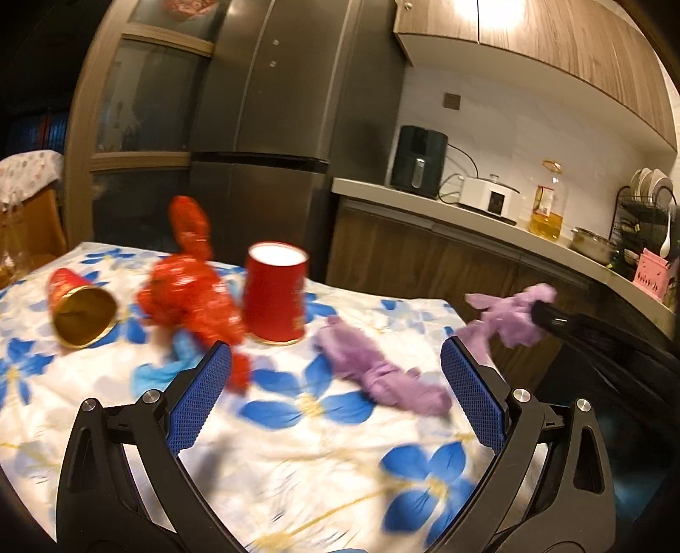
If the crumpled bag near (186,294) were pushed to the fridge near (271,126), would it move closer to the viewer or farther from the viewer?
farther
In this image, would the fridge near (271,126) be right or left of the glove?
left
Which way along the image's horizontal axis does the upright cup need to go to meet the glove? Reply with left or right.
right
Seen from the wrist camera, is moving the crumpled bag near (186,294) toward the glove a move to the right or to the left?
right
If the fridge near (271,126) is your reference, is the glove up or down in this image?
down
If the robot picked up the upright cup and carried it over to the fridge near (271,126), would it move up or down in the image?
up
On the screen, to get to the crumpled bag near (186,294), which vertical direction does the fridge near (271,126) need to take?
down
